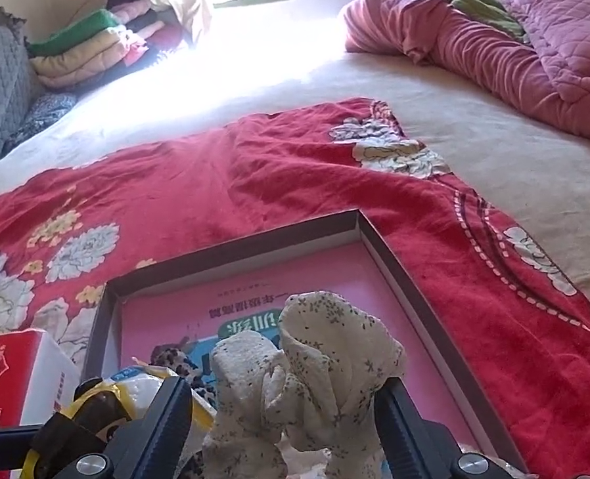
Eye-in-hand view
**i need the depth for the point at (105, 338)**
The point at (105, 338) appears at a camera distance of 27.6 centimeters.

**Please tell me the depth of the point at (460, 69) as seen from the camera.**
Along the camera's viewing axis, the point at (460, 69) is 70.9 centimeters out.

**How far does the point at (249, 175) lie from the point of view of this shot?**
The distance between the lens and the point at (249, 175) is 47.2 centimeters.

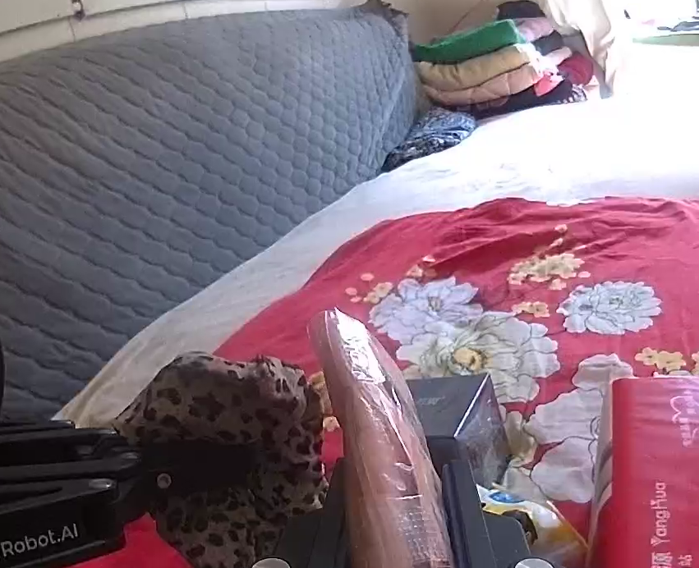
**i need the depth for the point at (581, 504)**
The point at (581, 504) appears at a camera distance of 25.3 centimeters.

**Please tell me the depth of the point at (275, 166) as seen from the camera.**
Along the camera's viewing axis, the point at (275, 166) is 114.5 centimeters out.

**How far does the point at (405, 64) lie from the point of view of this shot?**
The distance between the lens and the point at (405, 64) is 179.7 centimeters.

